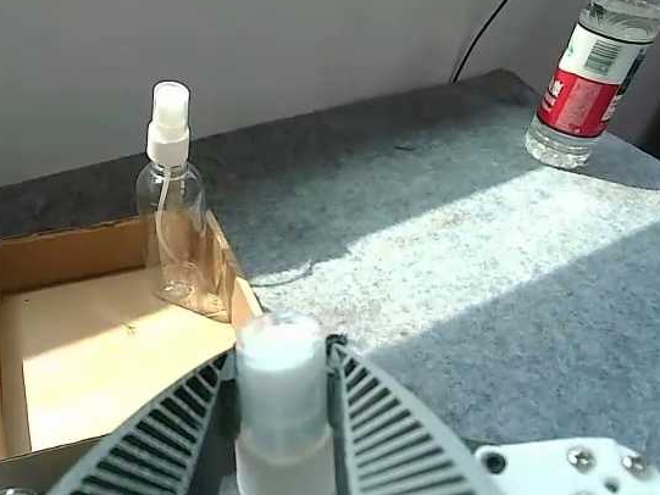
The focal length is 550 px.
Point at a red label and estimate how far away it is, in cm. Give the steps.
Position in the image: (578, 104)
Edge pixels: (568, 133), (584, 78)
Size in pixels = √((584 - 568)² + (133 - 78)²) = 57 px
Physical size ≈ 5.0 cm
Distance from the camera = focal length · physical size / size in pixels = 550 · 5.0 / 57 = 48.2 cm
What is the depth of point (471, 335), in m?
0.376
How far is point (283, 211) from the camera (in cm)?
45.9
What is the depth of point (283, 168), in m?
0.503
